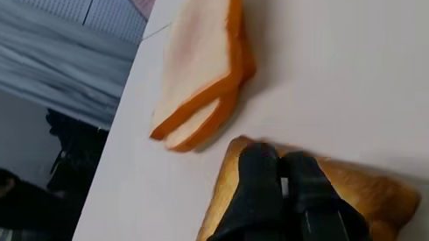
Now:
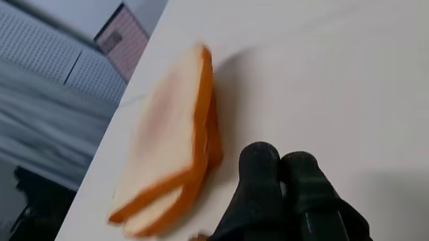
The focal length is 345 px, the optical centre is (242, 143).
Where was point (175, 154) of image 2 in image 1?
[210, 66]
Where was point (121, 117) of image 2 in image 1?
[146, 49]
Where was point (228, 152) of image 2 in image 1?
[260, 65]
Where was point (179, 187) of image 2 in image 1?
[216, 100]
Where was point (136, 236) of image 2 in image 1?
[177, 150]
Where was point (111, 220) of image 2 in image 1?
[153, 137]
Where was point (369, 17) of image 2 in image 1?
out of view
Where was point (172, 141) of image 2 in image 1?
[207, 55]
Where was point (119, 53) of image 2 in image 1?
out of view
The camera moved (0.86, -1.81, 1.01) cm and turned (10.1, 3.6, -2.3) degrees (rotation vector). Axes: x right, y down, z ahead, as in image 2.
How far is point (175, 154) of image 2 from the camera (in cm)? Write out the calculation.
In image 1: (210, 66)
Lens distortion: small
With the camera's turn undone = (210, 66) rotated by (-10.1, -3.6, 2.3) degrees = (191, 126)
Parallax in y = 126 - 154 = -28 px
Pixels from centre = 126 - 143 = -17 px
Depth = (focal length * move down - pixels from centre * move ahead) / parallax = (345 * (-1.81) - (-17) * 1.01) / (-28) = (-624.45 - (-17.17)) / (-28) = -607.28 / (-28) = 21.7 cm
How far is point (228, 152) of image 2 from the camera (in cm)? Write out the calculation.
In image 1: (260, 65)
Lens distortion: small
With the camera's turn undone = (260, 65) rotated by (-10.1, -3.6, 2.3) degrees = (240, 127)
Parallax in y = 127 - 152 = -25 px
Pixels from centre = 127 - 143 = -16 px
Depth = (focal length * move down - pixels from centre * move ahead) / parallax = (345 * (-1.81) - (-16) * 1.01) / (-25) = (-624.45 - (-16.16)) / (-25) = -608.29 / (-25) = 24.3 cm
